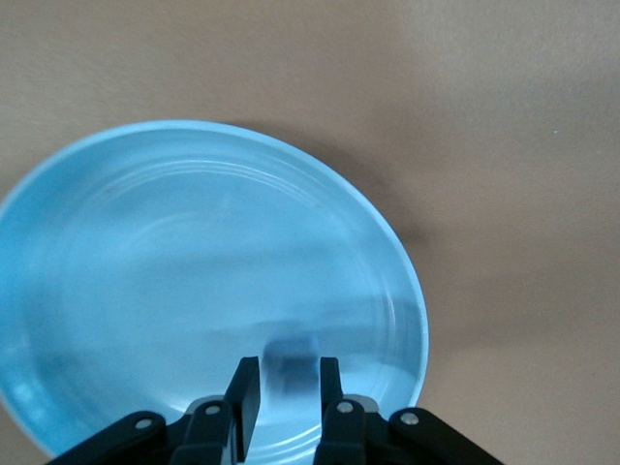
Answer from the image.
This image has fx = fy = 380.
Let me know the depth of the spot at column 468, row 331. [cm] roughly 18.7 centimeters
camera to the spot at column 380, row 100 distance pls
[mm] roughly 154 millimeters
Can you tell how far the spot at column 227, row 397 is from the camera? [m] roughly 0.128 meters
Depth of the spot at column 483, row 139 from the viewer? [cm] roughly 15.8 centimeters
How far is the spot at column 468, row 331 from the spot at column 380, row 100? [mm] roughly 120 millimeters
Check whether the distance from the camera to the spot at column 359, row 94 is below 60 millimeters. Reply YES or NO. NO
